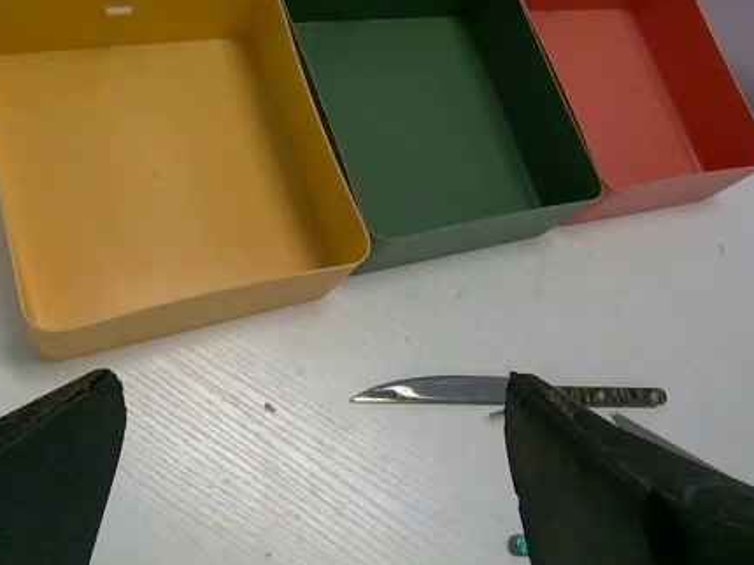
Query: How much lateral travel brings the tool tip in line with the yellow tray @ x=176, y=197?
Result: For the fingers to line up with the yellow tray @ x=176, y=197, the hand should shift 9.2 cm to the left.
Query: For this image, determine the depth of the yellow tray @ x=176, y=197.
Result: In this image, the depth of the yellow tray @ x=176, y=197 is roughly 41.4 cm.
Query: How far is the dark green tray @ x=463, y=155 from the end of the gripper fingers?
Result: The straight-line distance between the gripper tips and the dark green tray @ x=463, y=155 is 38.6 cm.
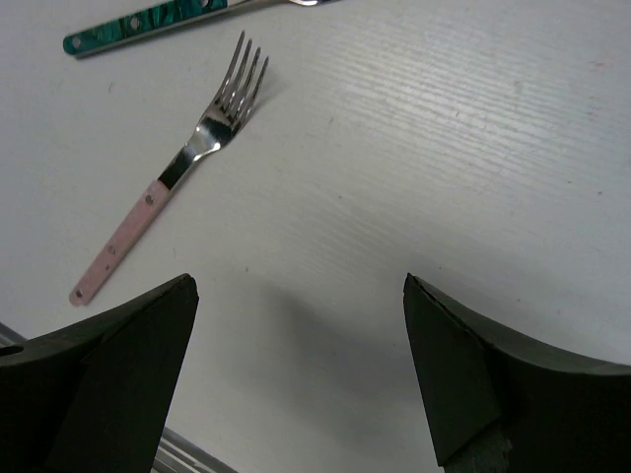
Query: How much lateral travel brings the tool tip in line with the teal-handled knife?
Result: For the fingers to line up with the teal-handled knife, the hand should shift 7.8 cm to the left.
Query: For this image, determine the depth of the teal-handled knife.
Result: In this image, the depth of the teal-handled knife is roughly 21.4 cm.
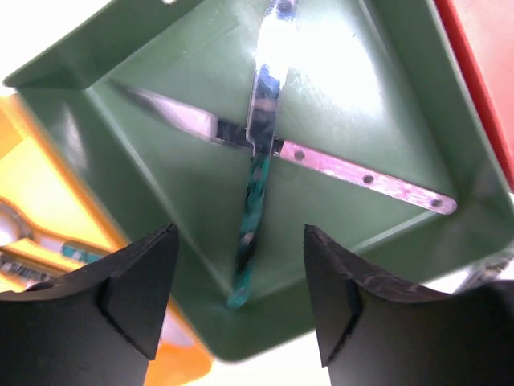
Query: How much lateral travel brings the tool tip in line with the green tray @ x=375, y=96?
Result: For the fingers to line up with the green tray, the hand should shift 7.9 cm to the right.
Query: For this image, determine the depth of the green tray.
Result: In this image, the depth of the green tray is roughly 18.7 cm.
